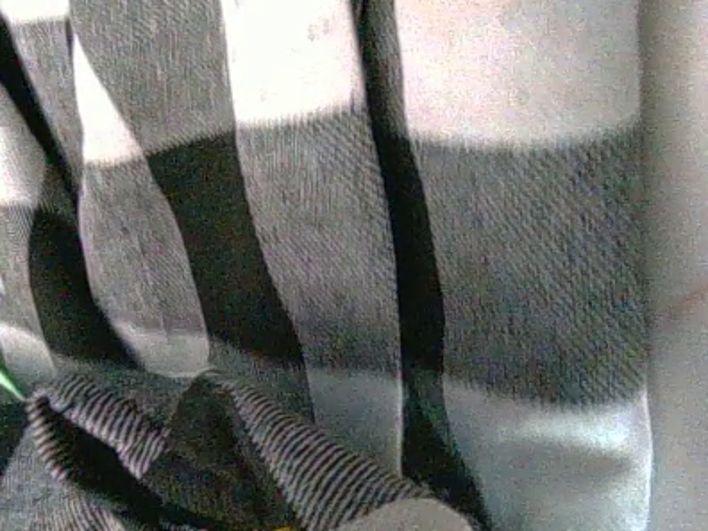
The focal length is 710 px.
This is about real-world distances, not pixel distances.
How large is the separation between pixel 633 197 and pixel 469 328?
0.090 feet

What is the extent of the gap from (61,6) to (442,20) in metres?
0.115

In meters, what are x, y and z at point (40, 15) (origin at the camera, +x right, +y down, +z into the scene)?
(-0.075, -0.060, 0.168)

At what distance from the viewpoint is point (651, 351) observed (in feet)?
0.313

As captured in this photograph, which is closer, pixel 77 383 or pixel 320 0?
pixel 320 0

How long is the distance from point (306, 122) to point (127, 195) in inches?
2.41

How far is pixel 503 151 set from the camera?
82 mm

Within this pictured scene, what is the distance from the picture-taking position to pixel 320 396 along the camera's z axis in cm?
11.8

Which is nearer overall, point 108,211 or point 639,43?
point 639,43

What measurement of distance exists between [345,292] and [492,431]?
29 mm

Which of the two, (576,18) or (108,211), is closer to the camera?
(576,18)

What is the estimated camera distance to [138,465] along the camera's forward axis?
11.4 centimetres

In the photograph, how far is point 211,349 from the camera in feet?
0.478

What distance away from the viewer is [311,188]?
100mm

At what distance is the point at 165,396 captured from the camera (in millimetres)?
126

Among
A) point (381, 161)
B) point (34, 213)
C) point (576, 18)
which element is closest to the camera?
point (576, 18)

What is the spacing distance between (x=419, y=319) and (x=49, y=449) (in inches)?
3.21

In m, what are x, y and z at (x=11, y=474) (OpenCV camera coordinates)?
(-0.079, 0.048, 0.155)

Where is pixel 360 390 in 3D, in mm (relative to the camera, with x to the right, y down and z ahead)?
(1, 20, 112)

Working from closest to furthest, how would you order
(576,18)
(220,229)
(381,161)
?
(576,18), (381,161), (220,229)

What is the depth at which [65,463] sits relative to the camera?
0.132 m

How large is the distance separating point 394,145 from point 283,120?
0.016 m

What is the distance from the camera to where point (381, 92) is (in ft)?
0.296
